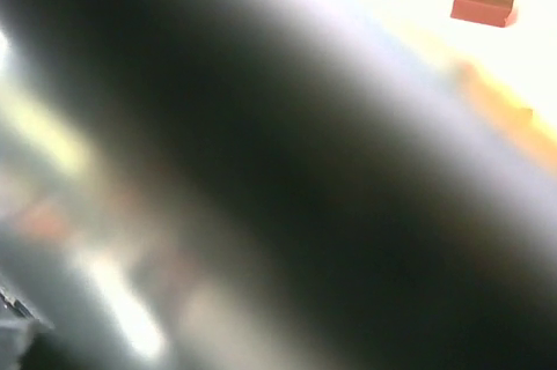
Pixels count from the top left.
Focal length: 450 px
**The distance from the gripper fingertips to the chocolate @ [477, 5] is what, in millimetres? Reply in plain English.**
259 millimeters away.

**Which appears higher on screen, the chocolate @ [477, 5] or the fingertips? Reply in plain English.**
The chocolate @ [477, 5] is higher in the shot.

